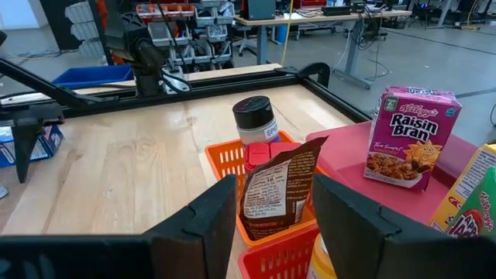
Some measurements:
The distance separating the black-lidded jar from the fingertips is 17 cm.
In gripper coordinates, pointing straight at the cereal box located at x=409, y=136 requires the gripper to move down.
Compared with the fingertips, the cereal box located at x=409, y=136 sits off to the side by 18 cm right.
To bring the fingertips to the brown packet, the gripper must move 1 cm right, 6 cm down and 10 cm forward.
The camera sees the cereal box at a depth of 29 cm.
